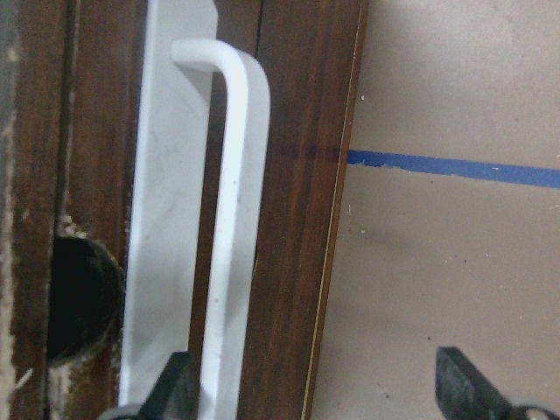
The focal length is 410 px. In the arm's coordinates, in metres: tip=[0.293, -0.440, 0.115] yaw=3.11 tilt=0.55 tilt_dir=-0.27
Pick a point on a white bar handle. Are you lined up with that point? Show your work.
White bar handle: at (248, 114)
Spot straight below the gripper: (394, 302)
Offset right in the picture ≈ 0.005 m (as if seen from straight overhead; perspective puts the point's pixel left of the landing spot)
Offset up in the picture ≈ 0.085 m
Picture right, in the arm's axes = (cos(yaw), sin(yaw)) = (cos(3.11), sin(3.11)) = (-1.000, 0.032)
Picture up, in the arm's axes = (-sin(yaw), cos(yaw)) = (-0.032, -1.000)
Move = offset right * picture right + offset up * picture up = 0.005 * (-1.000, 0.032) + 0.085 * (-0.032, -1.000) = (-0.008, -0.085) m
New position = tip + move = (0.293, -0.440) + (-0.008, -0.085) = (0.285, -0.525) m
Distance to move = sqrt((-0.008)^2 + (-0.085)^2) = 0.085 m
Lined up (within 0.02 m)? 0.085 >= 0.02, so no
